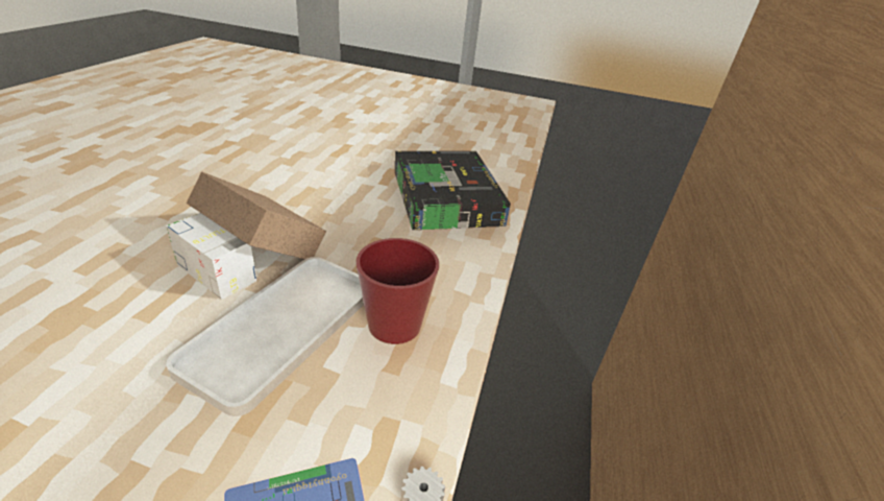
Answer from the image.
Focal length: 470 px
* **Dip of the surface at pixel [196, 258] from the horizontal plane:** 90 degrees
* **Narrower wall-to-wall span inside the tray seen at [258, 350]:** 8 centimetres
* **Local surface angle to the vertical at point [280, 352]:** 90 degrees
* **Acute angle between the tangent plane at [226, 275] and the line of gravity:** 0 degrees
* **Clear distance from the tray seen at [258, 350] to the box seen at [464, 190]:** 12 centimetres
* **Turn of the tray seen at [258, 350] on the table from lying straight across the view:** 62 degrees
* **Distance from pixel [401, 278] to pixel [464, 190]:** 20 centimetres
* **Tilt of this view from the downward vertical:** 55 degrees
